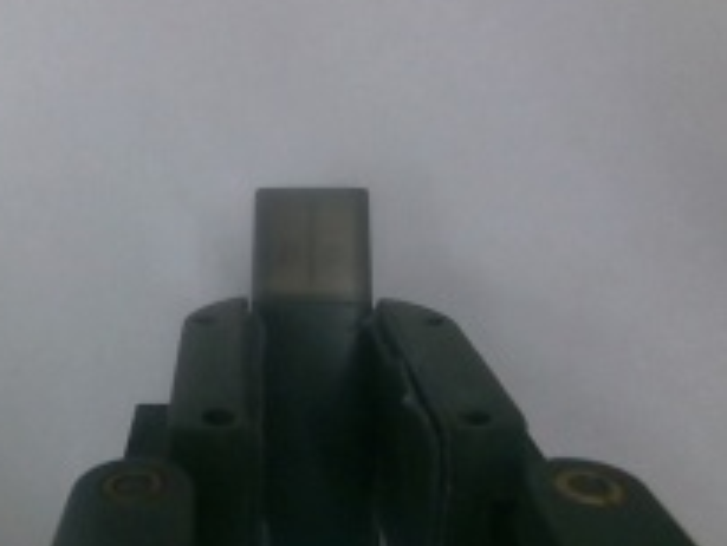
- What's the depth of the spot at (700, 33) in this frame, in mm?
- 152 millimetres
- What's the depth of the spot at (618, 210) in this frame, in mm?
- 142 millimetres
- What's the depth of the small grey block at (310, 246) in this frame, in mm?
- 102 millimetres
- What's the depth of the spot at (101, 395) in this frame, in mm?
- 130 millimetres
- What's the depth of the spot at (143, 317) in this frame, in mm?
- 134 millimetres
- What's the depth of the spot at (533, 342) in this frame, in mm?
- 136 millimetres
